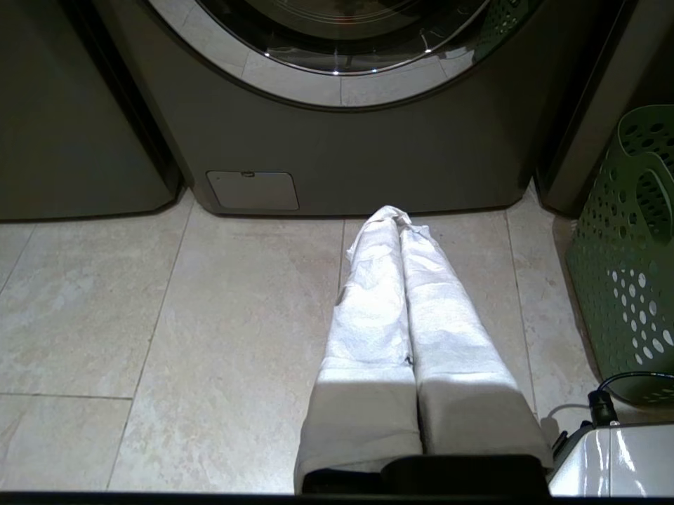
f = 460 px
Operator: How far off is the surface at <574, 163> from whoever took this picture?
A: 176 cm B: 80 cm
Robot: B
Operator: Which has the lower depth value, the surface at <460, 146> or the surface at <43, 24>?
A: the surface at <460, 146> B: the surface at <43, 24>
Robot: B
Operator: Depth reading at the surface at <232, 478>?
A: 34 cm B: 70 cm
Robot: B
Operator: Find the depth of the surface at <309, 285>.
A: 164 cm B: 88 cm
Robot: B
